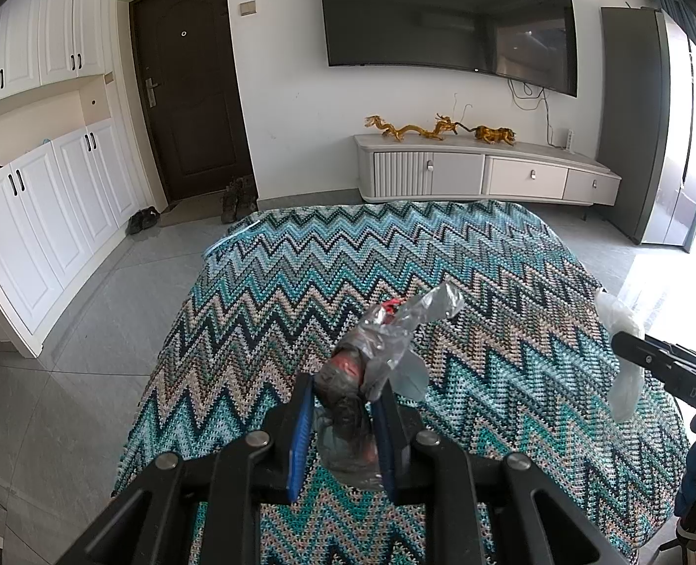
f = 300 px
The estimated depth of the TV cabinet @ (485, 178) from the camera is 1402 millimeters.
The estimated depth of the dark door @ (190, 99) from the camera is 1743 millimeters.
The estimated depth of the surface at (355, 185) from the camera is 1666 millimeters.
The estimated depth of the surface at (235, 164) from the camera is 2086 millimeters.
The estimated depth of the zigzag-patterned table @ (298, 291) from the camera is 367 millimeters.
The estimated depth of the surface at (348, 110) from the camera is 1401 millimeters.
